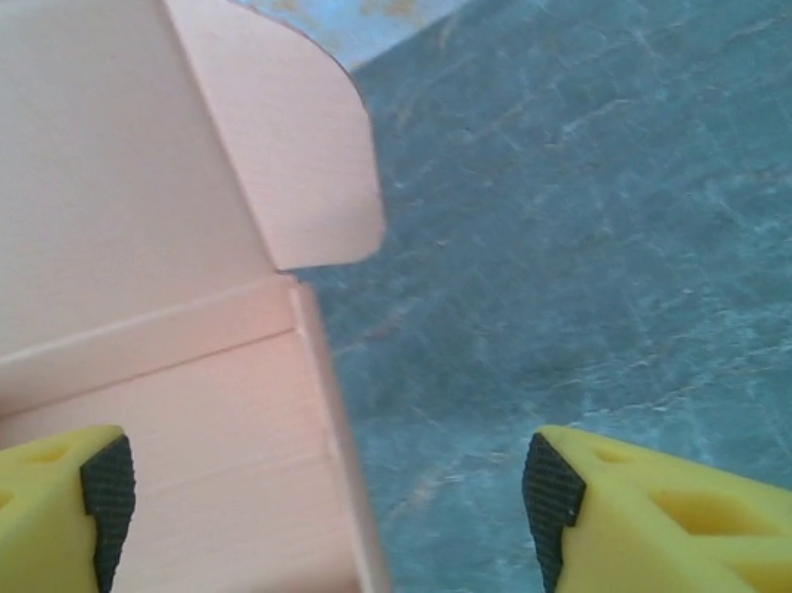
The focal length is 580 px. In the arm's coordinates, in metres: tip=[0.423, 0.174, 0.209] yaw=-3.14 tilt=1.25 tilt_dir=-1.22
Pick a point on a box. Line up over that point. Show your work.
Box: pixel (103, 152)
Where the gripper would land: (721, 563)
Offset right in the image ≈ -0.032 m
Offset up in the image ≈ 0.064 m
Image right, in the arm's axes = (cos(yaw), sin(yaw)) = (cos(-3.14), sin(-3.14)) = (-1.000, -0.002)
Image up, in the arm's axes = (-sin(yaw), cos(yaw)) = (0.002, -1.000)
Move = offset right × image right + offset up × image up = -0.032 × (-1.000, -0.002) + 0.064 × (0.002, -1.000) = (0.032, -0.064) m
New position = tip + move = (0.423, 0.174) + (0.032, -0.064) = (0.455, 0.110) m
Distance to move = √(0.032² + (-0.064)²) = 0.072 m
Already lined up (within 0.02 m)? 0.072 ≥ 0.02, so no
